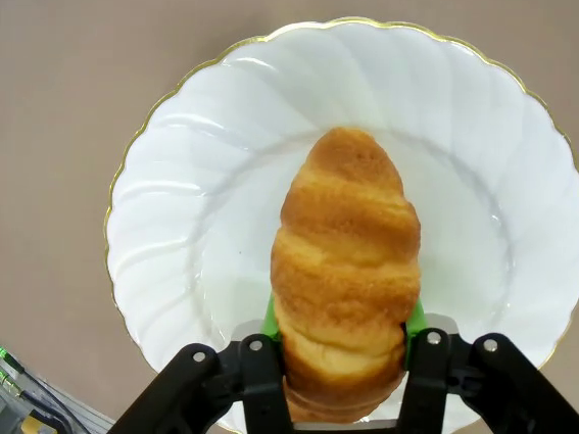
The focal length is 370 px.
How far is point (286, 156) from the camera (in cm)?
13.6
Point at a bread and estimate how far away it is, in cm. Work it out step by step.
Position in the image: (344, 268)
Opposite edges: (271, 275), (419, 275)
Span in the image = 419 - 271 = 148 px
Physical span ≈ 4.7 cm
Distance from the camera = focal length · physical span / span in the image = 370 · 4.7 / 148 = 11.8 cm
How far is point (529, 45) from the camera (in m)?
0.127
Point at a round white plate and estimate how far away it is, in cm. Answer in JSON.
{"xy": [479, 152], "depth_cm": 13.1}
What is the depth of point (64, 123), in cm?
14.2
